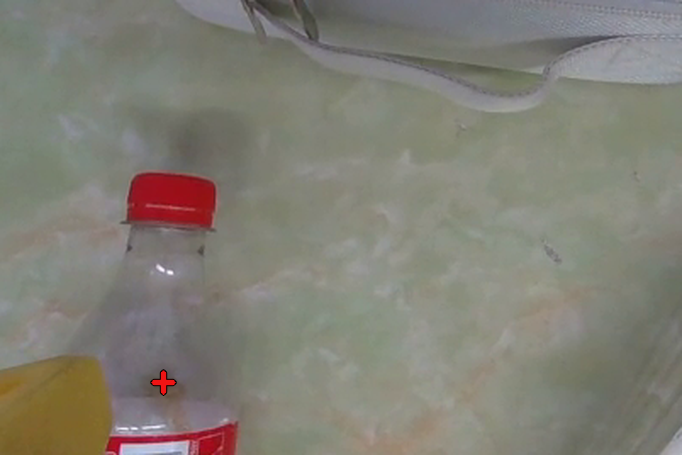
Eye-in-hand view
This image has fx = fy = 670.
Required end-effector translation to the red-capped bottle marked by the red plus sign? To get to the red-capped bottle marked by the red plus sign: 102 mm to the left, 135 mm down and 109 mm forward.
